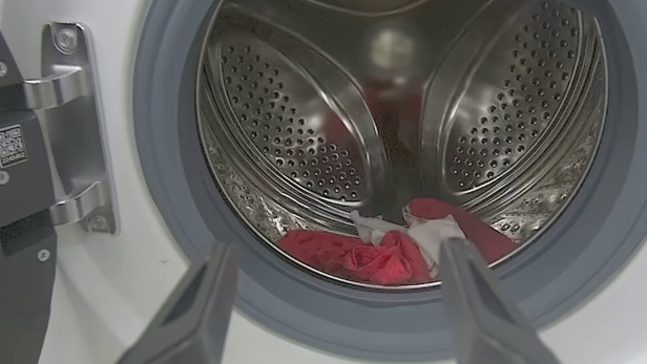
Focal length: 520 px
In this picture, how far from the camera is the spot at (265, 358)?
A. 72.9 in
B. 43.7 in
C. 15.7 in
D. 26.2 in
C
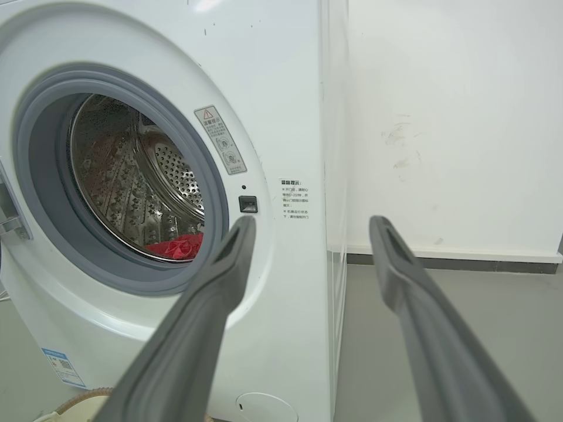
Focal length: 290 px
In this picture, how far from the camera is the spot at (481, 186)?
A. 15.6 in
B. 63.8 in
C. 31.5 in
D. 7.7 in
C
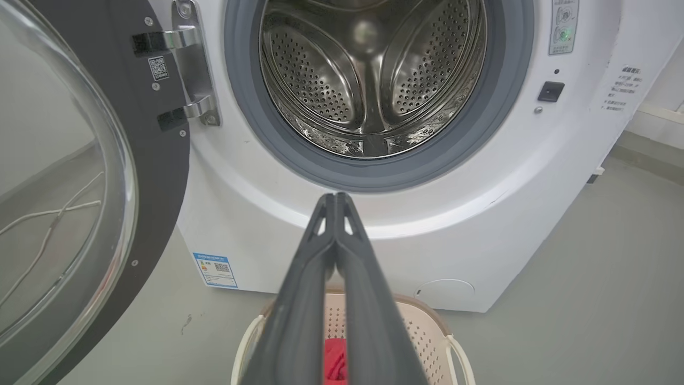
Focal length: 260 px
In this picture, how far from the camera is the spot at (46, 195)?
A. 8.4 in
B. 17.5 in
A
